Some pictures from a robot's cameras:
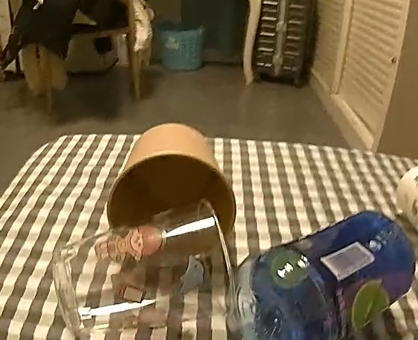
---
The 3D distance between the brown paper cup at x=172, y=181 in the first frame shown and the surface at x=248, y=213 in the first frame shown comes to 9.7 centimeters.
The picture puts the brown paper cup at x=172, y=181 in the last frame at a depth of 27.1 centimeters.
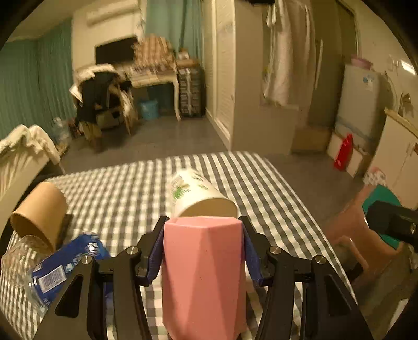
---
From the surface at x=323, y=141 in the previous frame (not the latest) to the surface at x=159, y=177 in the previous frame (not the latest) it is 158.2 centimeters.
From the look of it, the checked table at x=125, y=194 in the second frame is 25.0 centimeters from the camera.
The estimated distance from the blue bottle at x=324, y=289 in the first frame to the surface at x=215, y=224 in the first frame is 6.9 centimeters.
